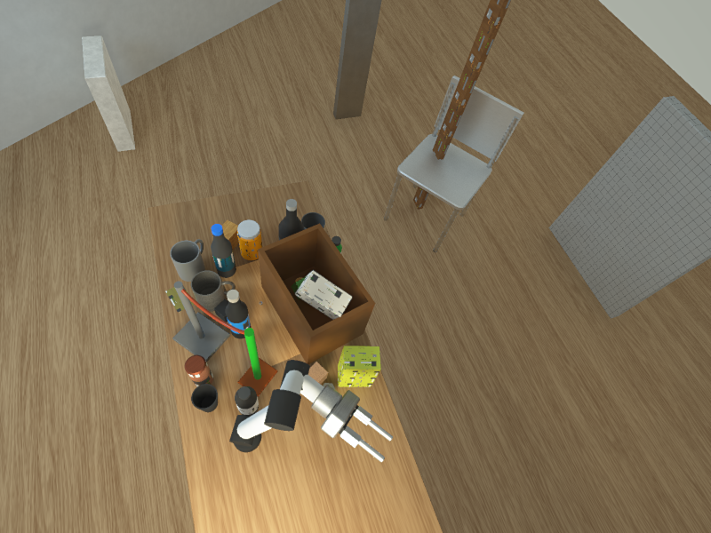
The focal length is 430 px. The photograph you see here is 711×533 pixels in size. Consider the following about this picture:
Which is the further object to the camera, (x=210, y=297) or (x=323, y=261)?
(x=323, y=261)

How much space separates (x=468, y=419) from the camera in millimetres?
2182

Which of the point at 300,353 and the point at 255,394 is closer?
the point at 255,394

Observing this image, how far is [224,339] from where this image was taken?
125.5 centimetres

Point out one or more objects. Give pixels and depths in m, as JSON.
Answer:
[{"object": "bottle", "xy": [222, 252], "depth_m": 1.255}, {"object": "jar", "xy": [249, 239], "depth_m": 1.315}, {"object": "box", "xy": [323, 295], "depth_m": 1.114}]

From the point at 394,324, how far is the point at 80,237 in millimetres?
1844

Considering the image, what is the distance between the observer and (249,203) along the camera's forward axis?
154.1 cm

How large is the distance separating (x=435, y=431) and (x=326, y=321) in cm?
113.5

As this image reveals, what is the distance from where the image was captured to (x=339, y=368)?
1.21m

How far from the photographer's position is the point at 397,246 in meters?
2.69

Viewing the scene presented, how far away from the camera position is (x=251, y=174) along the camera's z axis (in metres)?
2.83

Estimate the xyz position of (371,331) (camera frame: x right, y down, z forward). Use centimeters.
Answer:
(8.6, 36.2, 236.0)

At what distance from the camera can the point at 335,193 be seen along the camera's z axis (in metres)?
2.84

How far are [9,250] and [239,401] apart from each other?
6.759 feet

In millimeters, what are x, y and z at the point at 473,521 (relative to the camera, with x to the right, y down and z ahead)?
(538, 1162, 1946)

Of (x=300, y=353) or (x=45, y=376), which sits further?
(x=45, y=376)

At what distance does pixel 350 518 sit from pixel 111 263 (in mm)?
1968

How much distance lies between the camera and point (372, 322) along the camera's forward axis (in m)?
2.39
